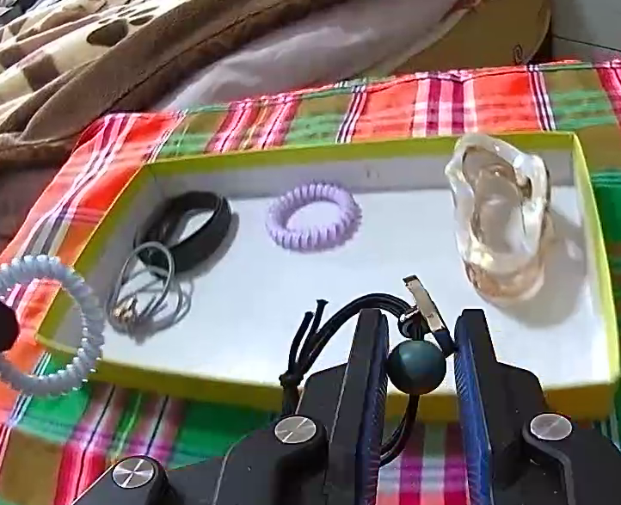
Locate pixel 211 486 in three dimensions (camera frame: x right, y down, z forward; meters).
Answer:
(-0.017, 0.037, 0.079)

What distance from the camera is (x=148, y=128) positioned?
0.445 metres

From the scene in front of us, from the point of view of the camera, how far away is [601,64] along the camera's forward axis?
333 mm

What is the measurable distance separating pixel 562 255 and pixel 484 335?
6.14 inches

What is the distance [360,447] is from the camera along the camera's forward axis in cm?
8.3

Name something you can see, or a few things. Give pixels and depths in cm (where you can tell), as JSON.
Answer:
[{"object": "dark green bead", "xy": [418, 366], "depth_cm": 11.4}, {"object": "purple coil tie", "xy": [313, 215]}, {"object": "pale blue coil hair tie", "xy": [51, 323]}]

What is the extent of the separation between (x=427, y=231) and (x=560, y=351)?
9.9 cm

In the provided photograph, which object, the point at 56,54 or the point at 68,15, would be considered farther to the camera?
the point at 68,15

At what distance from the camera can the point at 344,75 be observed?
2.124ft

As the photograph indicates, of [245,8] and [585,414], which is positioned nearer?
[585,414]

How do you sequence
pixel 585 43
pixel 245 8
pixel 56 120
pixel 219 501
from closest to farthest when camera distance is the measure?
pixel 219 501
pixel 56 120
pixel 245 8
pixel 585 43

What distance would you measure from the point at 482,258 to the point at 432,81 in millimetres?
201

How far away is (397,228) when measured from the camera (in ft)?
0.928

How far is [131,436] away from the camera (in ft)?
0.791

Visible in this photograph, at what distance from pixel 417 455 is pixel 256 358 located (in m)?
0.091

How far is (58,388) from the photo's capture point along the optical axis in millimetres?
172

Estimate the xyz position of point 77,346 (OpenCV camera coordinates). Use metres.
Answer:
(-0.137, 0.056, 0.285)

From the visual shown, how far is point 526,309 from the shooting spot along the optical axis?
0.737 ft
